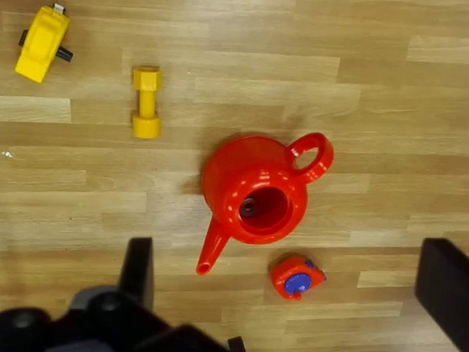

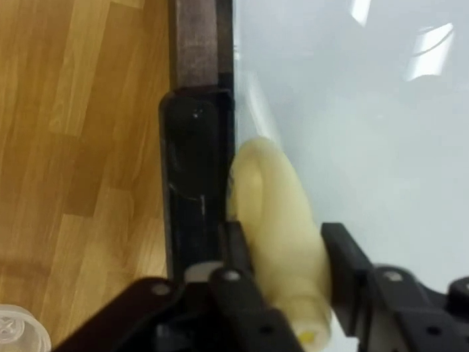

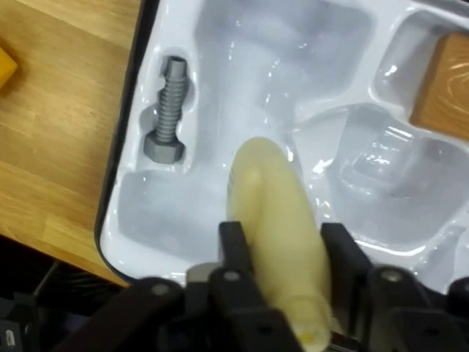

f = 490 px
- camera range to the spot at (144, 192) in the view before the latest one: 44 cm
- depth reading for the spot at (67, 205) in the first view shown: 54 cm
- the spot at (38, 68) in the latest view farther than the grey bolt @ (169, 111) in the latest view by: 5 cm
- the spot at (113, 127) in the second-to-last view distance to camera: 41 cm
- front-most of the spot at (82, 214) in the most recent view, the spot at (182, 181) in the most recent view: the spot at (182, 181) in the most recent view
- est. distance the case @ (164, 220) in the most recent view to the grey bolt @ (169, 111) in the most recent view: 6 cm
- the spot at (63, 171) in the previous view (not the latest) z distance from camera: 41 cm
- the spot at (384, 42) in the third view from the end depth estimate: 52 cm
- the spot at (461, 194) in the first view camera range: 63 cm
